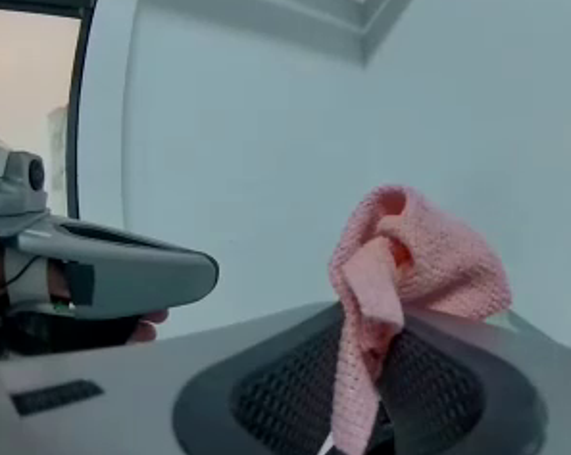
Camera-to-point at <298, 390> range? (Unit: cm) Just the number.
8.6

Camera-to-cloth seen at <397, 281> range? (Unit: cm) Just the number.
10.2

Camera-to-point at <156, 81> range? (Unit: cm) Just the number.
77.3

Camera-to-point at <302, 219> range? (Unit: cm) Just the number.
106.0

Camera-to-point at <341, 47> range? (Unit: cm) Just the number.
105.8

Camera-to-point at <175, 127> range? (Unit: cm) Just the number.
82.1

